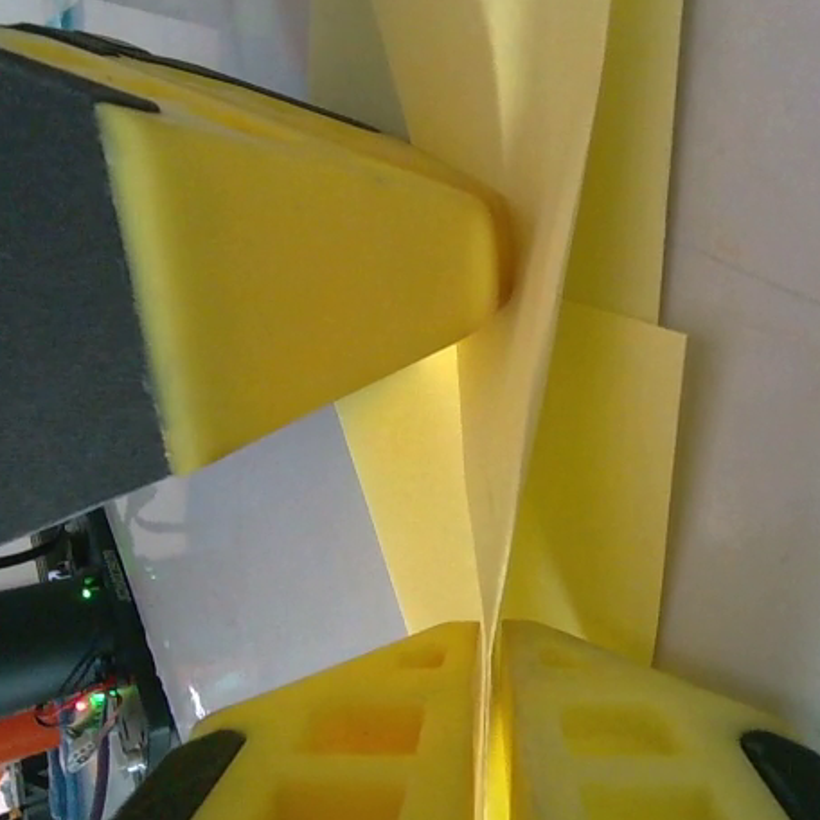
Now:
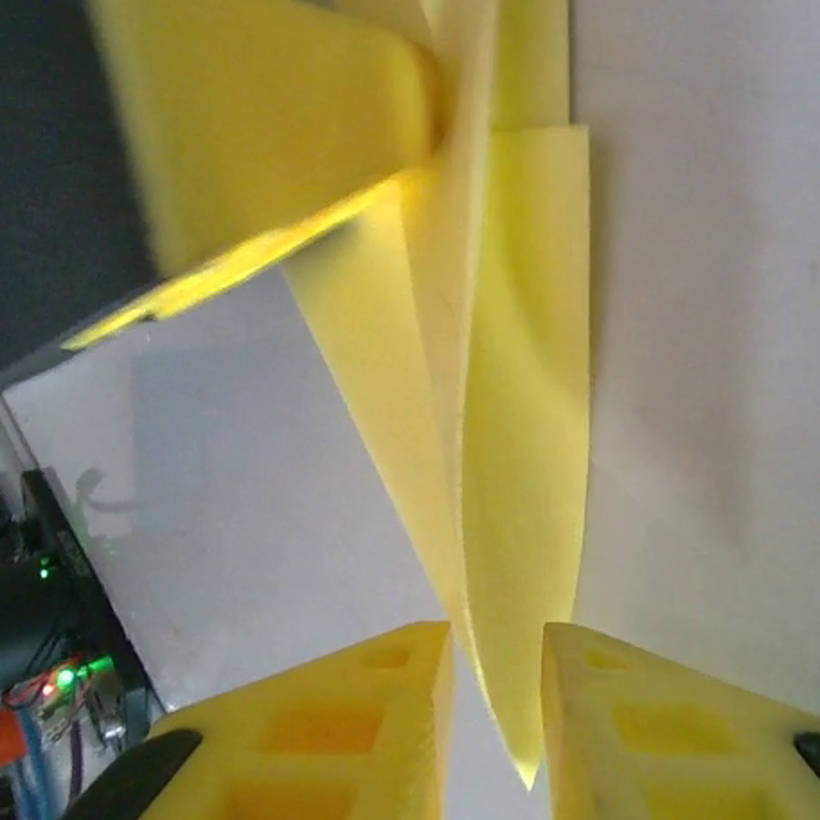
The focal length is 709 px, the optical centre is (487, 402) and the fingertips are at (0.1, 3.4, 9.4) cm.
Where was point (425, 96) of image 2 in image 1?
[494, 255]
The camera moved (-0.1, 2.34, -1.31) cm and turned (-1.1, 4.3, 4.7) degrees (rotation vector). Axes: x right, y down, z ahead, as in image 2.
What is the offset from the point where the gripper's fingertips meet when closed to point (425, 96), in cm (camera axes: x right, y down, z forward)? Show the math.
In image 1: (494, 255)
Lens distortion: small
Corrected for the turn = (494, 255) rotated by (1.1, -4.3, -4.7) degrees = (428, 242)
Parallax in y = 242 − 96 = 146 px
Pixels from centre = 242 − 402 = -160 px
Depth = (focal length × move down − pixels from centre × move ahead) / parallax = (709 × 2.34 − (-160) × (-1.31)) / 146 = (1659.06 − 209.6) / 146 = 1449.46 / 146 = 9.9 cm
Right of the camera = (x − centre x) × depth / focal length = (425 − 487) × 9.9 / 709 = -0.9 cm
Down from the camera = (y − centre y) × depth / focal length = (96 − 402) × 9.9 / 709 = -4.3 cm
From the fingertips = (right, down, depth) − fingertips = (-0.9, -4.3, 9.9) − (0.1, 3.4, 9.4) = (-1.0, -7.7, 0.5) cm
Between the fingers? no
